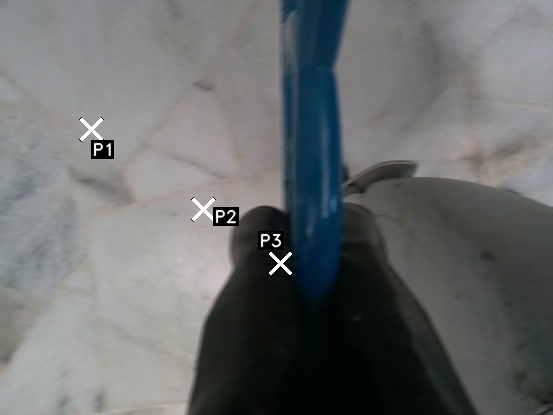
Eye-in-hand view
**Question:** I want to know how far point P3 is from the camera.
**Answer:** Around 6.8 cm.

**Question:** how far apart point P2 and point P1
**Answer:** 23.5 cm

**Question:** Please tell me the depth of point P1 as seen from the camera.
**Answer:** Close to 61.3 cm.

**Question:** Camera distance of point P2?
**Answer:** I'd estimate 62.9 cm.

